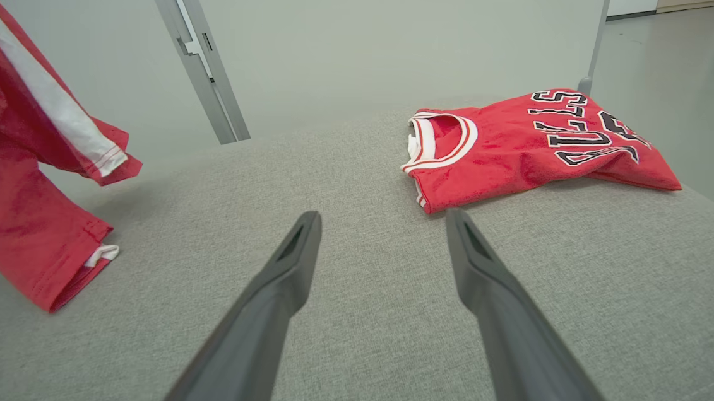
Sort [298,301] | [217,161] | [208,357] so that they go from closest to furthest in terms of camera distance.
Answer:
[208,357], [298,301], [217,161]

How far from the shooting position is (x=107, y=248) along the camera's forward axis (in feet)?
0.933

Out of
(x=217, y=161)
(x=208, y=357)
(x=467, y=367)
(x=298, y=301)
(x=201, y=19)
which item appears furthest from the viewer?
(x=201, y=19)

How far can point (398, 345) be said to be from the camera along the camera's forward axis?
190mm

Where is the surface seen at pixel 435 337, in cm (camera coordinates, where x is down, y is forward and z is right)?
(8.4, 19.0, 4.8)

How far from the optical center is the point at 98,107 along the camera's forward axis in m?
0.706

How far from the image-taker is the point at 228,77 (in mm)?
717

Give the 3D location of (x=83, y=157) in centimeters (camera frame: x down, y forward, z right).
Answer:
(-3.7, 26.6, -23.2)

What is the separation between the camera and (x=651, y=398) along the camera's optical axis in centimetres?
15.0

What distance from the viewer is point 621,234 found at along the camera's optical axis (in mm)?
226

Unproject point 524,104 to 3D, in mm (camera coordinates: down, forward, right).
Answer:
(-113, 352, 196)

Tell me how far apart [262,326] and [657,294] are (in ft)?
0.816

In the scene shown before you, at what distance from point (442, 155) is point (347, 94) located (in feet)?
1.698

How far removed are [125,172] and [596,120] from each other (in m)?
0.492

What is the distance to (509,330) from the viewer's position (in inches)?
2.57

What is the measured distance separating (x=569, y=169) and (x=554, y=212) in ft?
0.149

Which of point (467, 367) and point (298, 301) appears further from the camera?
point (467, 367)

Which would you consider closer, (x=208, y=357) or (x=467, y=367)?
(x=208, y=357)

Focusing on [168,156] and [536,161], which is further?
[168,156]

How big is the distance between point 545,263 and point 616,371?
0.074 m

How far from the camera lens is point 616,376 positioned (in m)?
0.160

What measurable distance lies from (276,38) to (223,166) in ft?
1.408

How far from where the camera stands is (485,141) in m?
0.307
